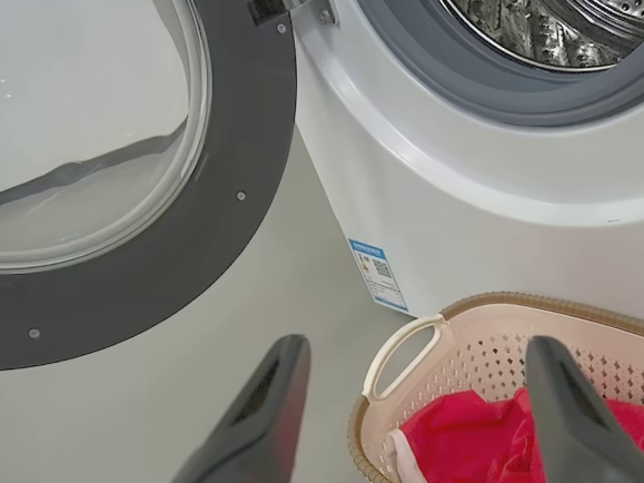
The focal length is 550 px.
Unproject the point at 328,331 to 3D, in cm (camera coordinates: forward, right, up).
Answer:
(83.3, 1.0, -13.7)

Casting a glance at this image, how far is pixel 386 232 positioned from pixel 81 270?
1.070ft

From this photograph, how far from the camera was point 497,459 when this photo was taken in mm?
469

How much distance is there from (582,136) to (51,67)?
1.320ft

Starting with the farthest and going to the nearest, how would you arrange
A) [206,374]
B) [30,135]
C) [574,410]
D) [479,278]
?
[206,374] > [479,278] > [30,135] > [574,410]

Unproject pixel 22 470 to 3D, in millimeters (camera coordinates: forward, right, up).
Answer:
(828, -438, -337)

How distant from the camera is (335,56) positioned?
0.567m

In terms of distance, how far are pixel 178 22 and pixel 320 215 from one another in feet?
2.267

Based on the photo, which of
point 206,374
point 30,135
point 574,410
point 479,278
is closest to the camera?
point 574,410

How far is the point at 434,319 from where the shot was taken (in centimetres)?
52.6

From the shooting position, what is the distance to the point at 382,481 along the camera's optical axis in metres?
0.409

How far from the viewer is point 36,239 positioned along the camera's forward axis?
46.9 centimetres

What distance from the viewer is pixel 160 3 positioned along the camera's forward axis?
47.1cm

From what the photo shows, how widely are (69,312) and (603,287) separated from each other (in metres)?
0.457

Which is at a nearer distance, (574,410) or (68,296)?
(574,410)

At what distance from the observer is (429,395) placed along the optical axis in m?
0.524

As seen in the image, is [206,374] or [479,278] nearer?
[479,278]

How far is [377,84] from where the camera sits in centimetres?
54.3

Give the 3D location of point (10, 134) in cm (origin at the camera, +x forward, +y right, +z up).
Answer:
(45.2, -22.9, 7.8)

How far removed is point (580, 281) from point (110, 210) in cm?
40.8

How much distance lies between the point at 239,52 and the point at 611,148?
319 millimetres

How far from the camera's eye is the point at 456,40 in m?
0.516
